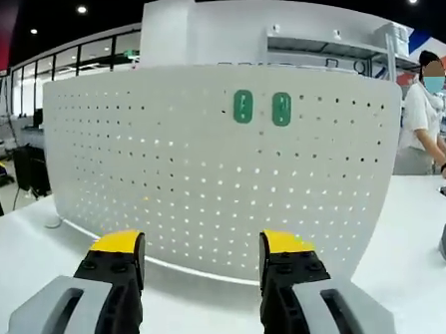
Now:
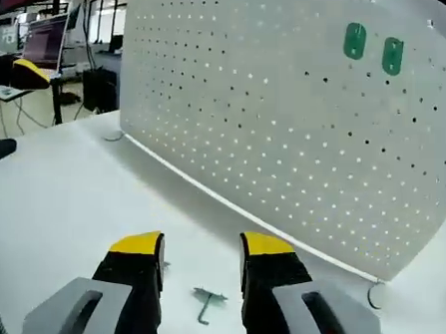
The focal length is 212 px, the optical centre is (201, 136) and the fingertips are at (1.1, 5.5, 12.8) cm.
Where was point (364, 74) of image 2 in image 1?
[257, 133]
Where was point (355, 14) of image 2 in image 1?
[240, 81]
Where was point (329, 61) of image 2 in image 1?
[222, 130]
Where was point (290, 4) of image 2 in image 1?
[181, 85]
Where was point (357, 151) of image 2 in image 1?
[268, 199]
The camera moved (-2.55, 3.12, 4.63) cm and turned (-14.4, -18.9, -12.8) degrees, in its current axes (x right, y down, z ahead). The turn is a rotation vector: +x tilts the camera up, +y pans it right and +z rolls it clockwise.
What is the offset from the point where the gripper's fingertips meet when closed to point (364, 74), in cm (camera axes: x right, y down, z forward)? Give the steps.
Same point in image 1: (257, 133)
Lens distortion: too large to triangulate
Depth: about 18.4 cm
Right of the camera: about 19.0 cm
Down from the camera: about -7.3 cm
From the fingertips = (right, down, depth) - fingertips = (19.0, -7.3, 18.4) - (1.1, 5.5, 12.8) = (17.9, -12.8, 5.6) cm
Would the fingertips close on that exact spot? no
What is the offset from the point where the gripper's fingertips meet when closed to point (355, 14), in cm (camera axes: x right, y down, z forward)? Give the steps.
Same point in image 1: (240, 81)
Lens distortion: too large to triangulate
Depth: about 16.7 cm
Right of the camera: about 18.1 cm
Down from the camera: about -14.4 cm
From the fingertips = (right, down, depth) - fingertips = (18.1, -14.4, 16.7) - (1.1, 5.5, 12.8) = (17.0, -19.9, 3.9) cm
Would the fingertips close on that exact spot? no
